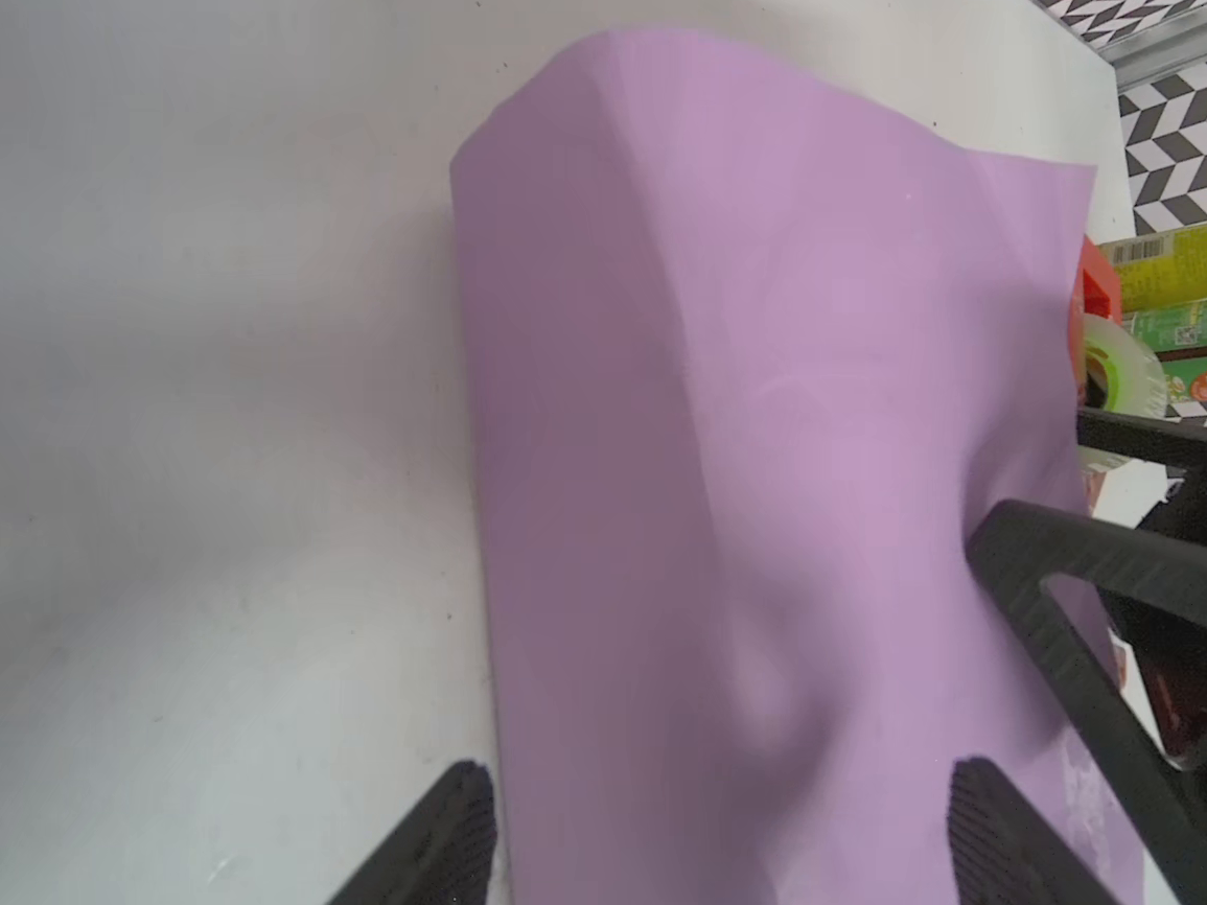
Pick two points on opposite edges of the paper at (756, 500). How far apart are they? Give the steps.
True size ≈ 14.5 cm
Edges: (479, 521), (1080, 476)
Size in pixels = √((1080 - 479)² + (521 - 476)²) = 603 px
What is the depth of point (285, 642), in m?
0.13
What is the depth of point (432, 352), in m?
0.15
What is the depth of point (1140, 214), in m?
0.64
